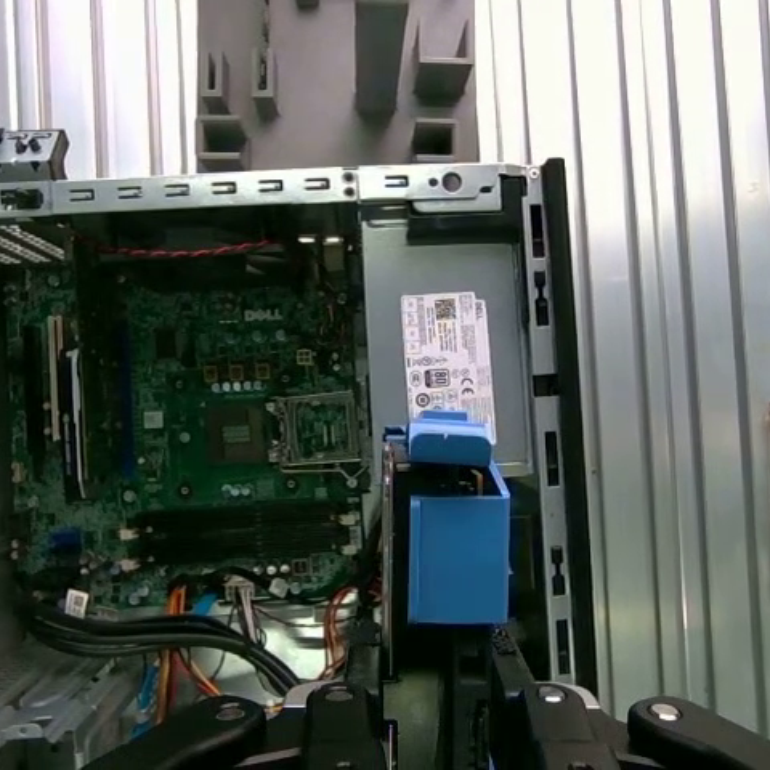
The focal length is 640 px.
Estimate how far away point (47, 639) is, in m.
0.37
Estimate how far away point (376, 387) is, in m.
0.32
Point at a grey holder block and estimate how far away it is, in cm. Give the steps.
Pixel: (441, 79)
Endpoints: (416, 64), (472, 64)
Size in pixels = 472 - 416 = 56 px
True size: about 3.9 cm
Distance from the camera = focal length * true size / size in pixels = 640 * 3.9 / 56 = 44.6 cm
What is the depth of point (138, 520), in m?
0.44
